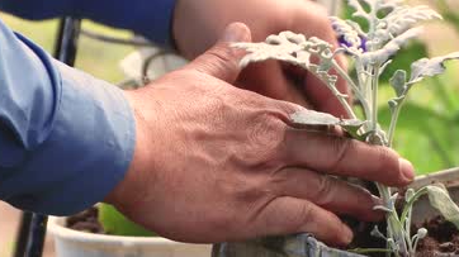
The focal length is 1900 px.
- Give an estimate of the distance between the shirt cuff at pixel (79,148) and the pot rim at pixel (104,238). Answer in m.
- Roughly 0.18 m.
- From where this photo was taken, how far away is the pot rim at pixel (104,238)? Answer in m.
- Roughly 1.29 m.
